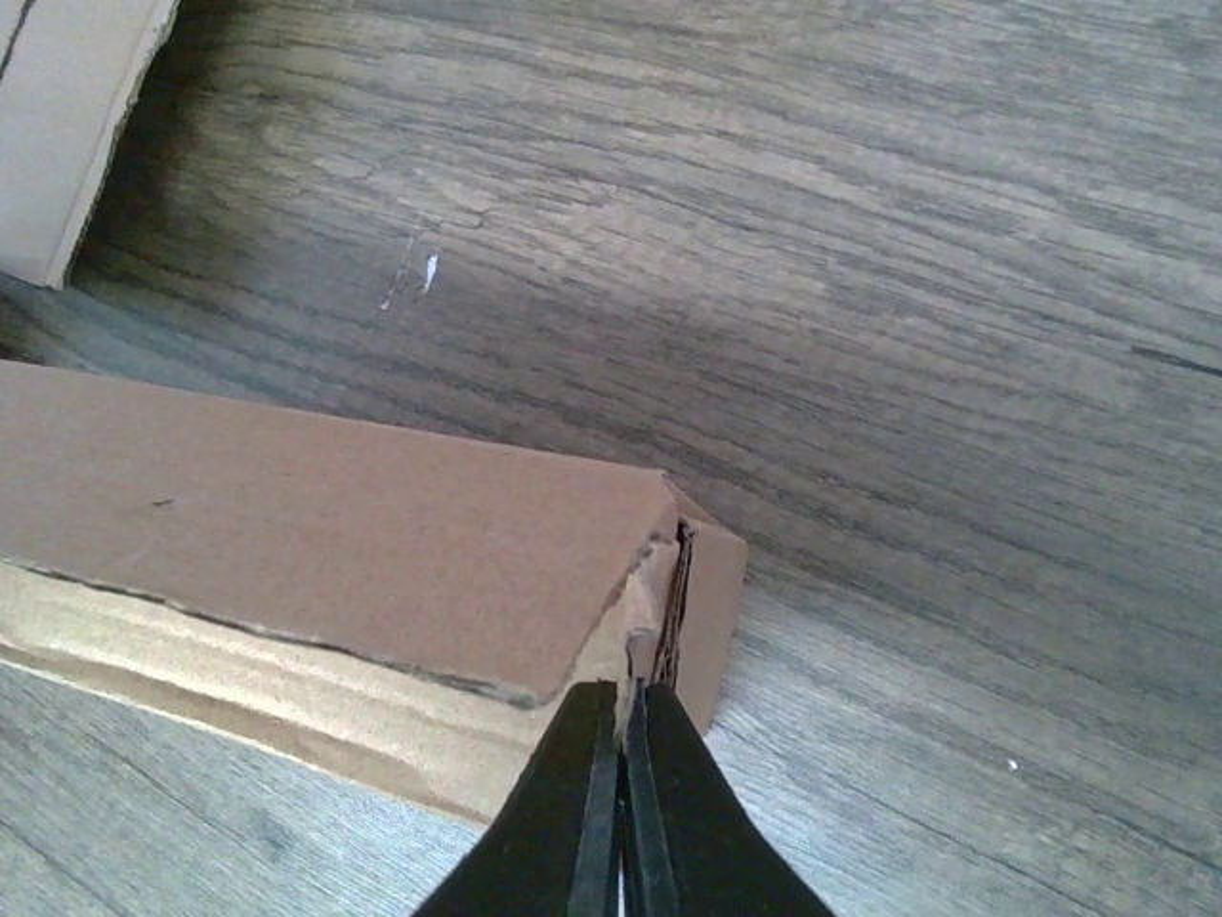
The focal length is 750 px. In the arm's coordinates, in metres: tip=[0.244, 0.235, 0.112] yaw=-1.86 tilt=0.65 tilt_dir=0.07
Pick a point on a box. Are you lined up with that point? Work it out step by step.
Box: pixel (375, 602)
Spot straight below the gripper: (711, 660)
Offset right in the picture ≈ -0.029 m
Offset up in the picture ≈ 0.015 m
Picture right, in the arm's axes = (cos(yaw), sin(yaw)) = (cos(-1.86), sin(-1.86)) = (-0.285, -0.958)
Picture up, in the arm's axes = (-sin(yaw), cos(yaw)) = (0.958, -0.285)
Move = offset right · picture right + offset up · picture up = -0.029 · (-0.285, -0.958) + 0.015 · (0.958, -0.285) = (0.023, 0.024) m
New position = tip + move = (0.244, 0.235) + (0.023, 0.024) = (0.267, 0.259) m
Distance to move = √(0.023² + 0.024²) = 0.033 m
Lined up (within 0.02 m)? 0.033 ≥ 0.02, so no
